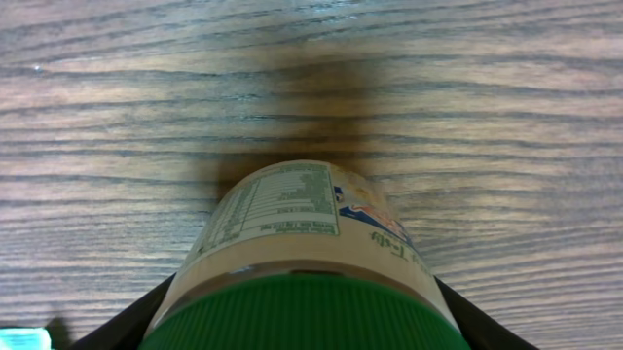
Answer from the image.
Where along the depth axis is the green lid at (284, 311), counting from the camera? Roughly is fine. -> 0.05 metres
